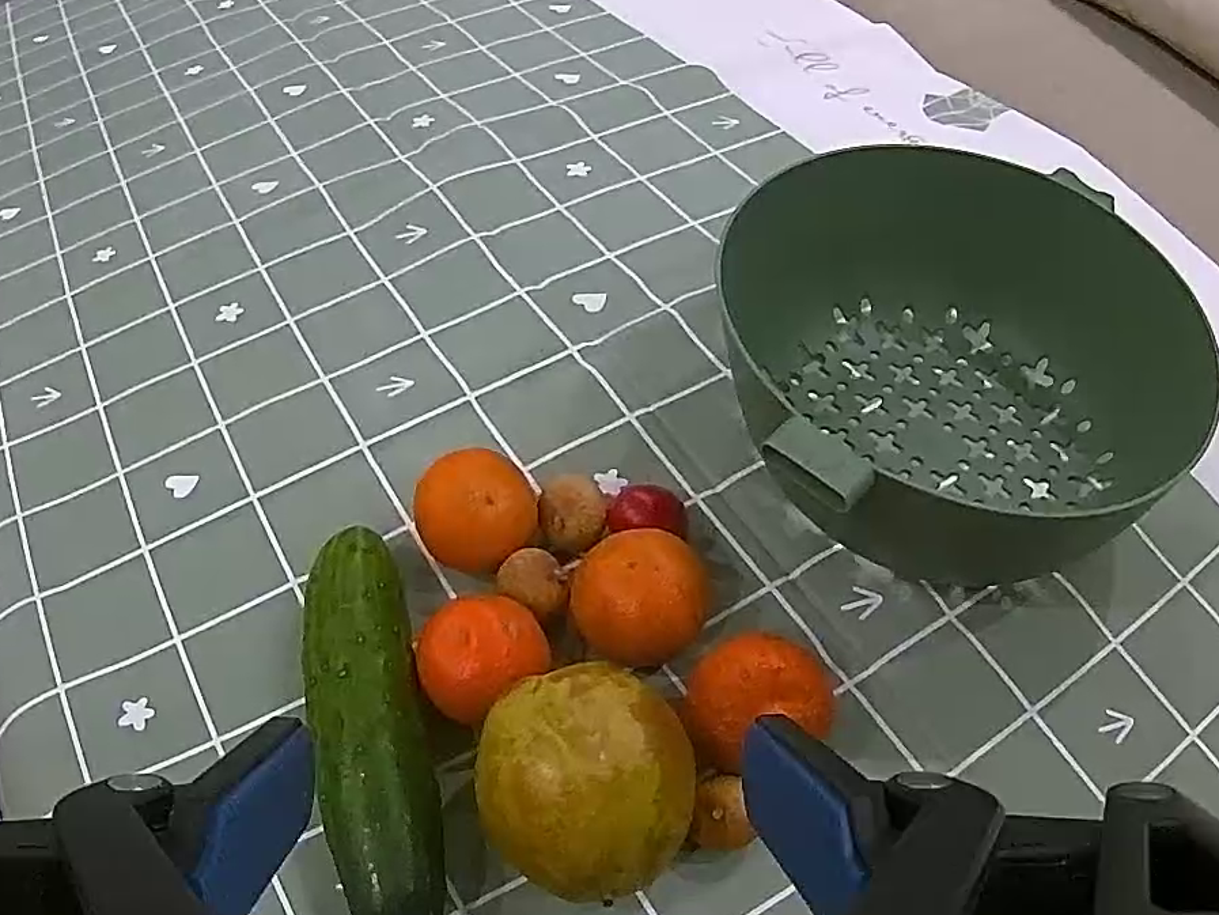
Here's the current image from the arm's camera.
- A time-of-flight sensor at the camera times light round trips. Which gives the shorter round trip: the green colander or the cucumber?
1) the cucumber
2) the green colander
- 1)
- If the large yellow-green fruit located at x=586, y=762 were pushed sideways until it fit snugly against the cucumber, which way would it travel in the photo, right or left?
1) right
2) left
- 2)
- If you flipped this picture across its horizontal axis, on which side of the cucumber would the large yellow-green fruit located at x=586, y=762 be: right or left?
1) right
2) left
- 1)
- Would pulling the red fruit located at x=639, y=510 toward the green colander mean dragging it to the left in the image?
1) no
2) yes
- 1)
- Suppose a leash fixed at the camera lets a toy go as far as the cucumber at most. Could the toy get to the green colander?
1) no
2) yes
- 1)
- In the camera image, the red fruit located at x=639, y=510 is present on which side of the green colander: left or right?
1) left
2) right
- 1)
